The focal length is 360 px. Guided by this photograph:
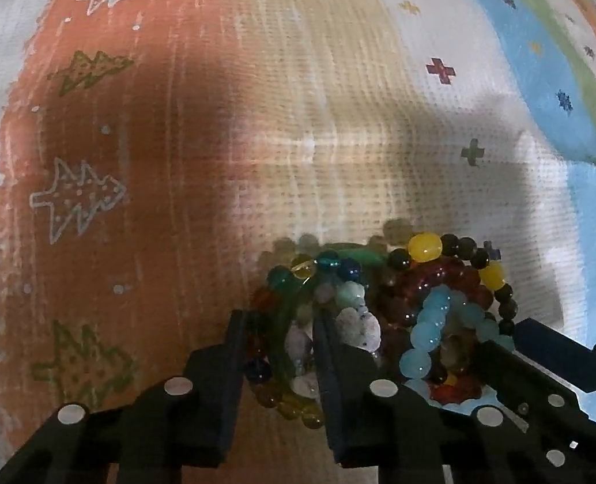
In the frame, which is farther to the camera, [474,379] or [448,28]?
[448,28]

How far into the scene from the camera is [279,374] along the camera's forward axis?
0.119 meters

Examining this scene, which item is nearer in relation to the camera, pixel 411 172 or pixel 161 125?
pixel 161 125

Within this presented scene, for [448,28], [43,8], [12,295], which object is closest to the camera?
[12,295]

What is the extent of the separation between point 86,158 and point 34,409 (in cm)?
10.4

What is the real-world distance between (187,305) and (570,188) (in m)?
0.245

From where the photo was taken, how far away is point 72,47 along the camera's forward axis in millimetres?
131

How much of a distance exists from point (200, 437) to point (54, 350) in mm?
81

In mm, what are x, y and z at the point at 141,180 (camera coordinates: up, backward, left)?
(24, -130, 62)

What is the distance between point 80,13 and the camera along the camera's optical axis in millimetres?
136

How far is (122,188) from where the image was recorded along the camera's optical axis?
12.7 centimetres

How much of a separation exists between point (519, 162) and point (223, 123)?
0.556 feet

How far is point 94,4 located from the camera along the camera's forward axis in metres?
0.139

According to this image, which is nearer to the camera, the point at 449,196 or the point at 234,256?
the point at 234,256

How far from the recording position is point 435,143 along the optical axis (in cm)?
16.8

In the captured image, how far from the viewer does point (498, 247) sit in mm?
166

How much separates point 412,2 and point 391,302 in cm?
20.6

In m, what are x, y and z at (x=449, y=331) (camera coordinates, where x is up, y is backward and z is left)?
(-0.040, -0.147, -0.069)

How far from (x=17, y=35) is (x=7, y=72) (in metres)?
0.029

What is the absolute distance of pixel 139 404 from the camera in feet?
0.226

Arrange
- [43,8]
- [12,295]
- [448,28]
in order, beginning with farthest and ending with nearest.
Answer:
[448,28] > [43,8] > [12,295]

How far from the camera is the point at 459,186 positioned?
0.167m

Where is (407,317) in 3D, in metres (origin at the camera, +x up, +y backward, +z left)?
(-0.029, -0.130, -0.042)
